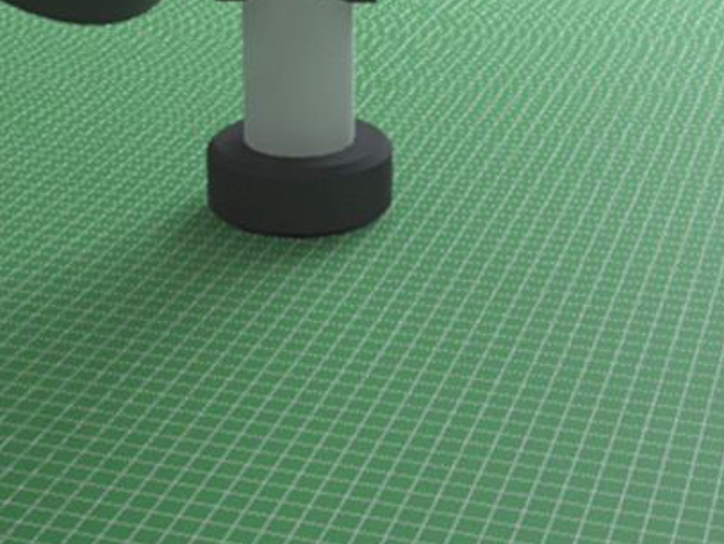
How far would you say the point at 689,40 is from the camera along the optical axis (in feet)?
3.65

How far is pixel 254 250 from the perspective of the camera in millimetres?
800

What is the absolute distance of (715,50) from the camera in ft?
3.58

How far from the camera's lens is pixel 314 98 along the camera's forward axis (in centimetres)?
80.2

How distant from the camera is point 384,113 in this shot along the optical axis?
0.98m

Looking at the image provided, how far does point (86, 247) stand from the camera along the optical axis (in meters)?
0.80

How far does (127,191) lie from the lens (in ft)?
2.85

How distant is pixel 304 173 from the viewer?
0.80m

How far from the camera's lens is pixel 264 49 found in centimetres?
79.6
